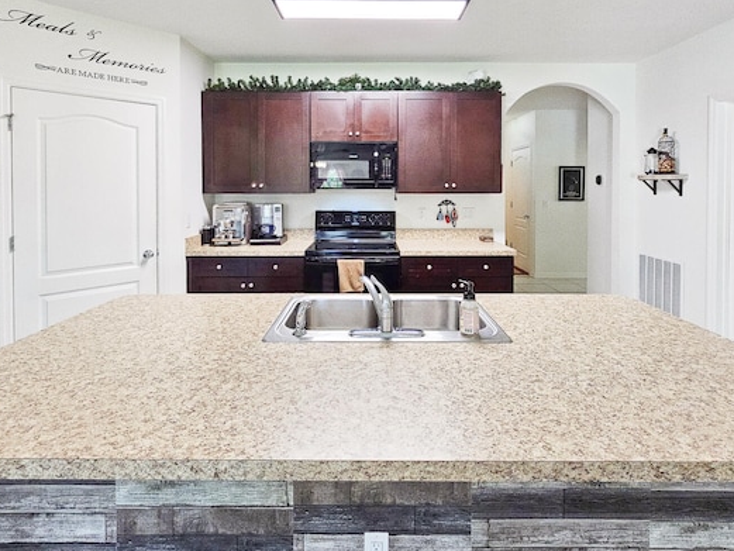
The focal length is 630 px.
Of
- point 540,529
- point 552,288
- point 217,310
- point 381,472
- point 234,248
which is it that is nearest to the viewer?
point 381,472

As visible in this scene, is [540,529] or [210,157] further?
[210,157]

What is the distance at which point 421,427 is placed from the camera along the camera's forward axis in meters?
1.19

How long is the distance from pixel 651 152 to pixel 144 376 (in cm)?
451

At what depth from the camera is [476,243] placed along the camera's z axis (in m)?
5.20

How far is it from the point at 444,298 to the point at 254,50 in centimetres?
320

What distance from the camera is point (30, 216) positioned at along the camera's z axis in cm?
374

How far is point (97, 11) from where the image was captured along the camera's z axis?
3.90 m

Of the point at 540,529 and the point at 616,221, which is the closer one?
the point at 540,529

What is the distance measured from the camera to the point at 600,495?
1.33m

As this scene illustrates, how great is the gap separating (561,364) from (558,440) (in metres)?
0.54

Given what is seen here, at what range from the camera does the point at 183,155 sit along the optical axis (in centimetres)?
466

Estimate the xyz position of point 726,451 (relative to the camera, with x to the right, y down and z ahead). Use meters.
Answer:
(0.61, 0.30, 1.08)

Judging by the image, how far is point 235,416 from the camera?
125 cm

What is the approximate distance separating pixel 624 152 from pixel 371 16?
288 cm

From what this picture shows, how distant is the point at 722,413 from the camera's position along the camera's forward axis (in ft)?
4.13

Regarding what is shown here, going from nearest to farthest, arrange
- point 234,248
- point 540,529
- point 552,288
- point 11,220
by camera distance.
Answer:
point 540,529, point 11,220, point 234,248, point 552,288

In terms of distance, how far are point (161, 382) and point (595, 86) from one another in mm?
4950

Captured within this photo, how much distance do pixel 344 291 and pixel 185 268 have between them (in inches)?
47.3

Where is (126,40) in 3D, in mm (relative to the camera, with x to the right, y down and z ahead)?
(-1601, -1563, 4171)

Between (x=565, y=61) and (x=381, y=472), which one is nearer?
(x=381, y=472)

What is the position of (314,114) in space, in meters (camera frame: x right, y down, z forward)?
(-0.41, -1.27, 4.97)

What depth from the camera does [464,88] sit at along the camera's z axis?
16.5 feet
